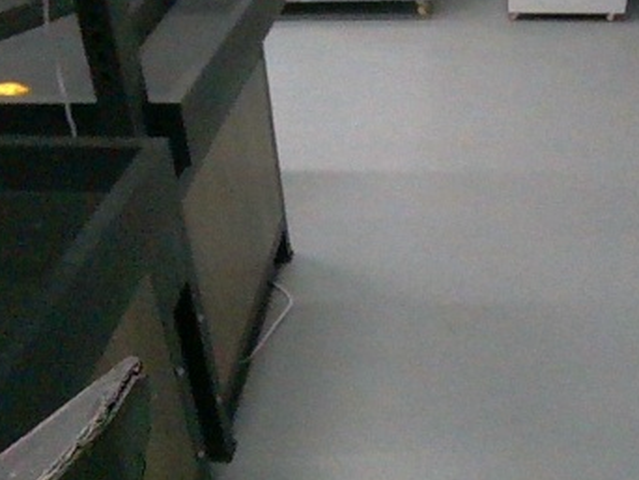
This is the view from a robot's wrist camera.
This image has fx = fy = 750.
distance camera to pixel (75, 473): 8.3 centimeters
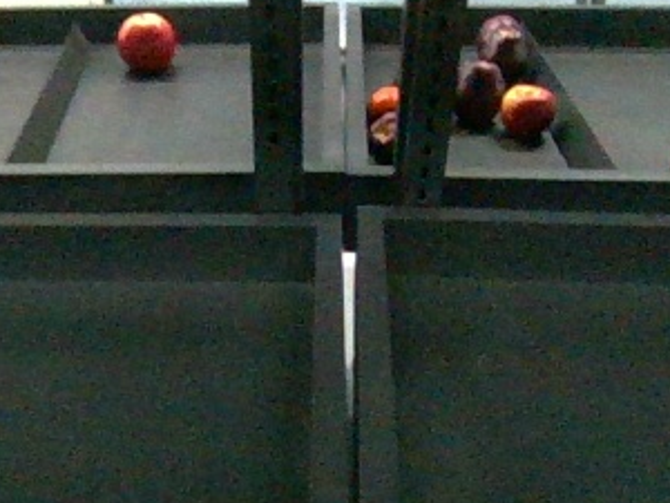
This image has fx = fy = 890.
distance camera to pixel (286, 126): 94.3 centimeters
